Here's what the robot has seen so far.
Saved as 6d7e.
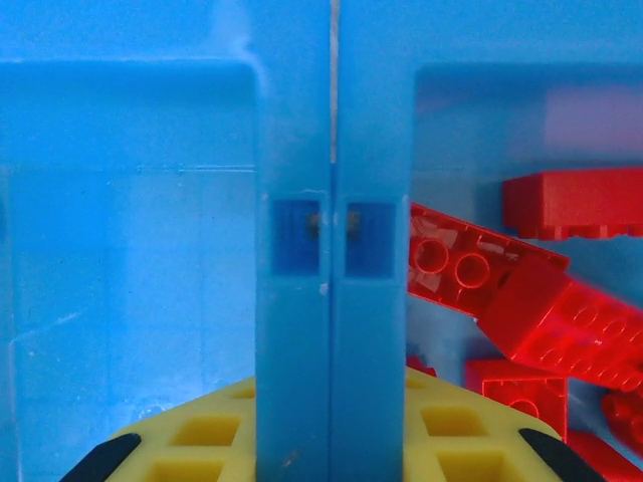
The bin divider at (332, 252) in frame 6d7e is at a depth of 54 mm.
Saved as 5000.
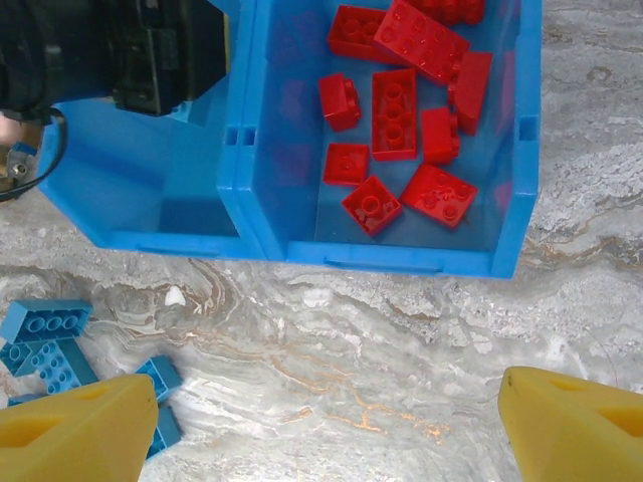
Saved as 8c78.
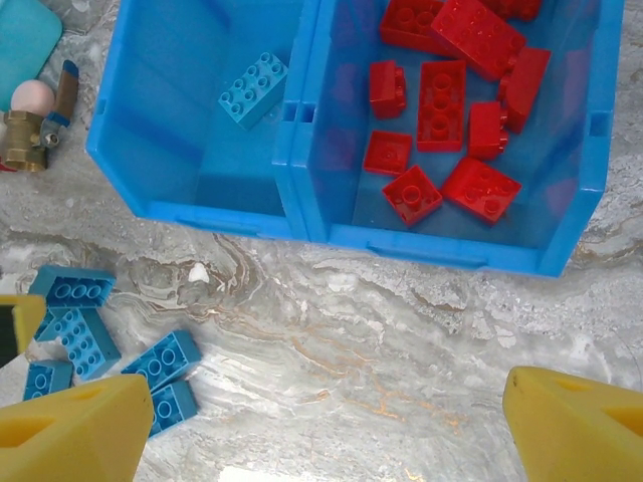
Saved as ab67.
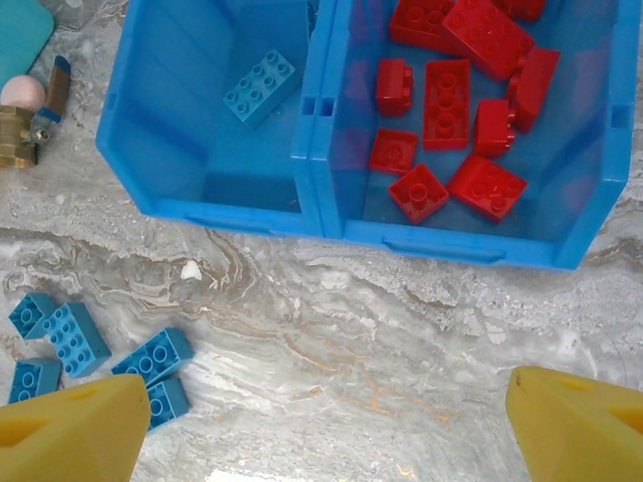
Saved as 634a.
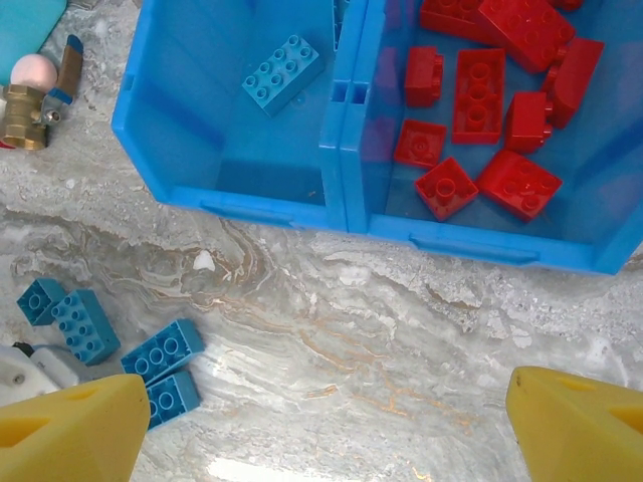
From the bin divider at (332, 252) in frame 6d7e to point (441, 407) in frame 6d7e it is 38 mm.
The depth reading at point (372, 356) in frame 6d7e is 55 mm.
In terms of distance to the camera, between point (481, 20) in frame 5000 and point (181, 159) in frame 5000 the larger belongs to point (181, 159) in frame 5000.
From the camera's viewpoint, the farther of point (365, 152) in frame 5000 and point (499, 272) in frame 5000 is point (365, 152) in frame 5000.
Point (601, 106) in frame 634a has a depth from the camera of 251 mm.
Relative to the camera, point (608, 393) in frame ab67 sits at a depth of 75 mm.
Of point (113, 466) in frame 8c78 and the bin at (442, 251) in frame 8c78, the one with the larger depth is the bin at (442, 251) in frame 8c78.
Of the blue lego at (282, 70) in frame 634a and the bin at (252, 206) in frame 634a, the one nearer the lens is the bin.
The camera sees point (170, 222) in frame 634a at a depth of 357 mm.
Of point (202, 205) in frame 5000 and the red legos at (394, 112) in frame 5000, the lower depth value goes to the red legos at (394, 112) in frame 5000.
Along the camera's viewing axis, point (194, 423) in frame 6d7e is 69 mm out.
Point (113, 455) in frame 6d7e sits 58 mm from the camera.
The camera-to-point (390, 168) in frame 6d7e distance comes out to 54 mm.
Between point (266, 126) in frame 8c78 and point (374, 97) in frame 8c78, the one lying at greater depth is point (266, 126) in frame 8c78.
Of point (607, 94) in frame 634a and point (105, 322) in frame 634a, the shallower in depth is point (607, 94) in frame 634a.
